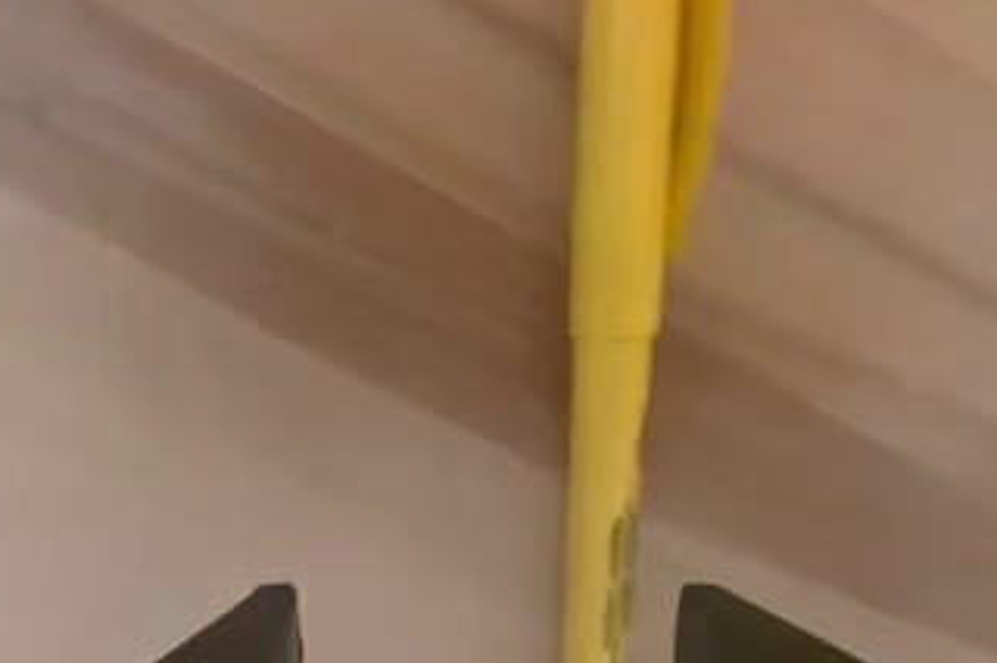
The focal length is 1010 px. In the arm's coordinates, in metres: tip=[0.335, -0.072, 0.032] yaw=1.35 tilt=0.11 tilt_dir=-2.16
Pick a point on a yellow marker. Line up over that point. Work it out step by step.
Yellow marker: at (612, 359)
Where the gripper would land: (497, 489)
Error right in the image ≈ 0.015 m
Error up in the image ≈ 0.022 m
Image right, in the arm's axes = (cos(yaw), sin(yaw)) = (cos(1.35), sin(1.35)) = (0.219, 0.976)
Image up, in the arm's axes = (-sin(yaw), cos(yaw)) = (-0.976, 0.219)
Move = error right × image right + error up × image up = 0.015 × (0.219, 0.976) + 0.022 × (-0.976, 0.219) = (-0.018, 0.019) m
New position = tip + move = (0.335, -0.072) + (-0.018, 0.019) = (0.317, -0.053) m
Distance to move = √((-0.018)² + 0.019²) = 0.026 m
Lined up to begin with (within 0.02 m)? 0.026 ≥ 0.02, so no
